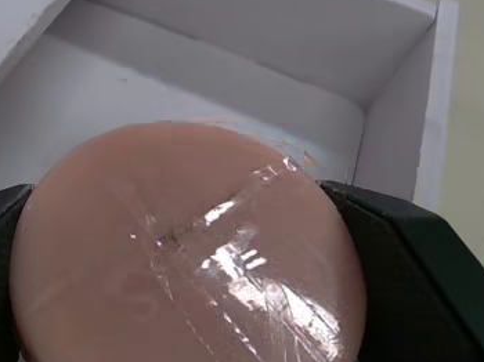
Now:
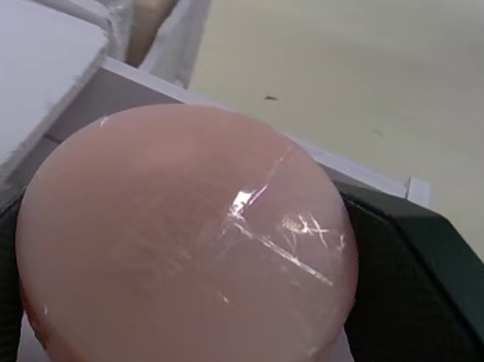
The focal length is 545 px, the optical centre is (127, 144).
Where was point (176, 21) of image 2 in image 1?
out of view
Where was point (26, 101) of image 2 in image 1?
out of view
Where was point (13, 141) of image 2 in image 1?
out of view
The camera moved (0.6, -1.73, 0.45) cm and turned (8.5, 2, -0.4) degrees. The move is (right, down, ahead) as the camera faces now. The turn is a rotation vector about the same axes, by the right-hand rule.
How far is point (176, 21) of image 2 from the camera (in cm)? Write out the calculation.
Match in image 1: out of view, so can't triangulate
Depth by eye ≈ 25.5 cm
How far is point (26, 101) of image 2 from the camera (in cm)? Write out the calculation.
Match in image 1: out of view, so can't triangulate
Depth by eye ≈ 13.2 cm
